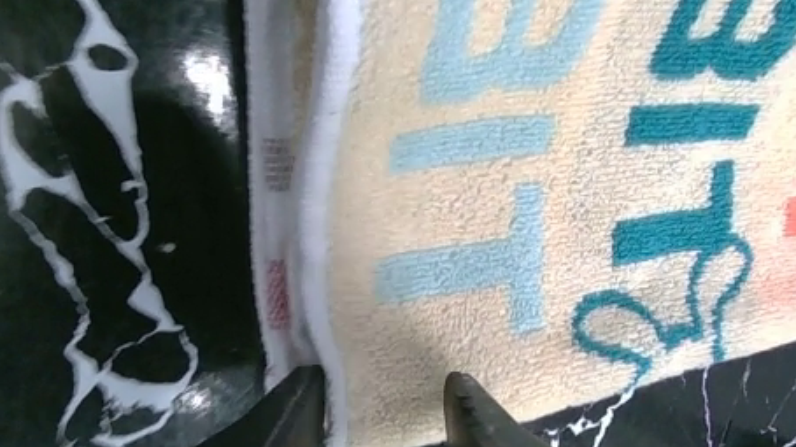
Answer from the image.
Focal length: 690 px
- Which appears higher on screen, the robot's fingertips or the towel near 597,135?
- The towel near 597,135
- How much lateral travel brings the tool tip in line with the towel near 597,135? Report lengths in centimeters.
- Right 4.7 cm
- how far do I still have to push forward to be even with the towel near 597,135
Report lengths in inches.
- Around 1.7 in
